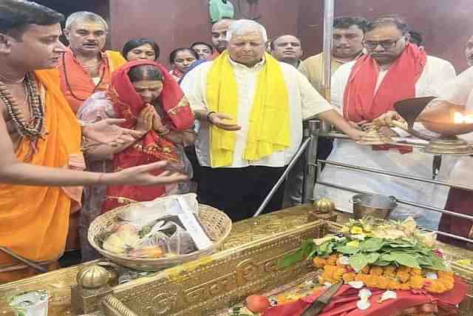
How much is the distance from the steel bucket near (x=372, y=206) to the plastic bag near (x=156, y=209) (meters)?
0.83 meters
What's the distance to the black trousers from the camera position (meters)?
2.94 meters
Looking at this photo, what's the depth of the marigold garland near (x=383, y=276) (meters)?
1.94 meters
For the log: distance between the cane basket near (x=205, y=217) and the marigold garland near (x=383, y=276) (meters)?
0.66 meters
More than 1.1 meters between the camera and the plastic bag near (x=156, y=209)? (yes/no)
yes
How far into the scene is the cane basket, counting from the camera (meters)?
2.28 meters
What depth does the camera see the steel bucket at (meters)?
2.48 meters
